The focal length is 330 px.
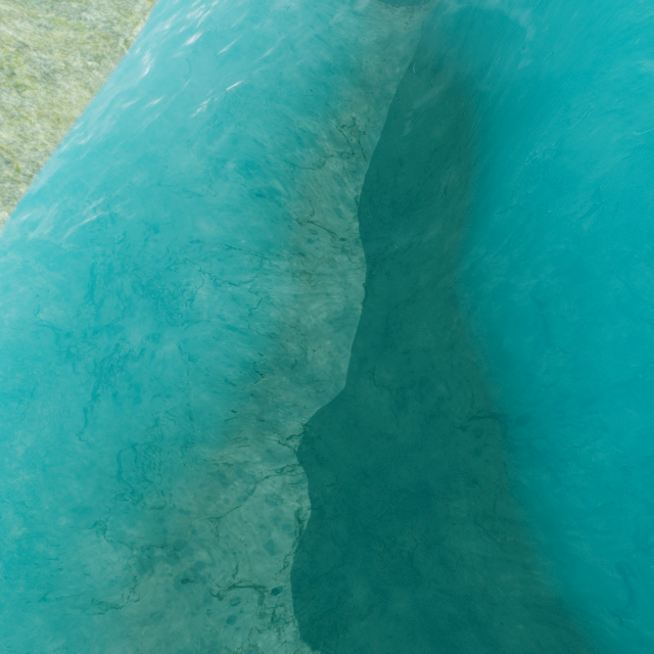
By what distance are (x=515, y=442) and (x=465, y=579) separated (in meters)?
4.58

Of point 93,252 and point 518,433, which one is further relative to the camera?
point 93,252

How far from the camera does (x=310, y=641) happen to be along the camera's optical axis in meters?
8.74

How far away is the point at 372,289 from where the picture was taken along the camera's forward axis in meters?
10.5

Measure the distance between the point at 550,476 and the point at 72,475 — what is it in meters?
10.4

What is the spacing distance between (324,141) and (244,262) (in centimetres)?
572

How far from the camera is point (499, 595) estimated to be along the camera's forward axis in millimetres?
6996

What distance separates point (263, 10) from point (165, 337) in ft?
37.4

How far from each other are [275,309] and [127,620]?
866 cm

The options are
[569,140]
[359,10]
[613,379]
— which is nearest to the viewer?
[613,379]

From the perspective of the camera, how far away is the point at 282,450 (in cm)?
983

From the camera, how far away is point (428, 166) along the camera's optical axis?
11.4m

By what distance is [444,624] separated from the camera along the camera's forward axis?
941 cm

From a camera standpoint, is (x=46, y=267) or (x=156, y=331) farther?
(x=46, y=267)

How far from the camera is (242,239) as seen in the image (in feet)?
31.4

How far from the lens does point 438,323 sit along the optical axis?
28.0 feet

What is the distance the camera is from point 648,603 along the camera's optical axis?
160 inches

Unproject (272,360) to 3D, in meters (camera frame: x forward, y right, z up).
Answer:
(9.30, -1.55, -0.94)

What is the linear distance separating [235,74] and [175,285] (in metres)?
7.31

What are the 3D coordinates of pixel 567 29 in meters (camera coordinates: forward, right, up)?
(6.00, 4.42, 5.47)

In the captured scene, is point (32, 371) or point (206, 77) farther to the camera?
point (206, 77)

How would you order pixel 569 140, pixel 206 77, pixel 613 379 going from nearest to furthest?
pixel 613 379 < pixel 569 140 < pixel 206 77

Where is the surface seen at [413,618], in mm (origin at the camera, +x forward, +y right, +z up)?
(9625, 2542, -8587)
